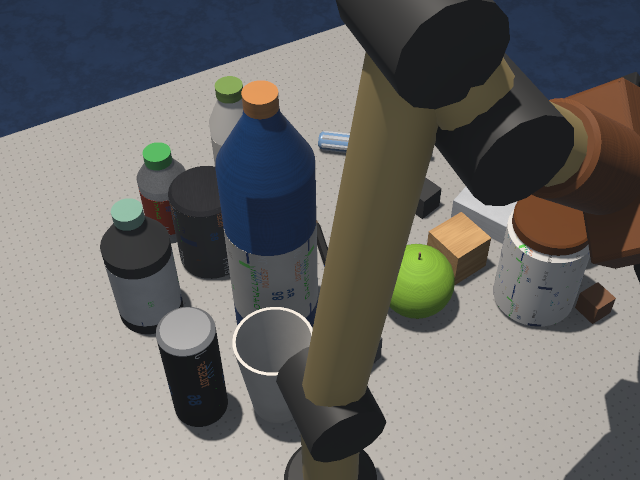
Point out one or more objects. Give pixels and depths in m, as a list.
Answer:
- bottle (140, 267): 0.878 m
- block (461, 245): 0.974 m

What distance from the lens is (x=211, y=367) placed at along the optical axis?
2.692ft

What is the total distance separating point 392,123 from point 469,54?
0.059 meters

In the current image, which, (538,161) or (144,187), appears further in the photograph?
(144,187)

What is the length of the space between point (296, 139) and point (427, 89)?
328mm

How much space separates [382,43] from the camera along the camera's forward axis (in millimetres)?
442

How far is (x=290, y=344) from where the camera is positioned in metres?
0.880

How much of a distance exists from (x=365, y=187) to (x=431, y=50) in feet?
0.359

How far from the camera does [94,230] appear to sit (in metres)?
1.057

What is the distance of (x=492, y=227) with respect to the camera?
1030 mm

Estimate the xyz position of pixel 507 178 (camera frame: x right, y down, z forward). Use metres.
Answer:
(0.102, -0.033, 0.494)

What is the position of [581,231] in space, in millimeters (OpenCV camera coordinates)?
(252, -8, 874)

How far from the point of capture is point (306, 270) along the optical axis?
2.852 ft

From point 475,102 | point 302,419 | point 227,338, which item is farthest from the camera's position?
point 227,338

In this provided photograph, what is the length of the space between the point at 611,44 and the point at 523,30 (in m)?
0.220

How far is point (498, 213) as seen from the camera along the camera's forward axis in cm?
102.8

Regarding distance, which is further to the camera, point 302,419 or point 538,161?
point 302,419

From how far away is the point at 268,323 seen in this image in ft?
2.831
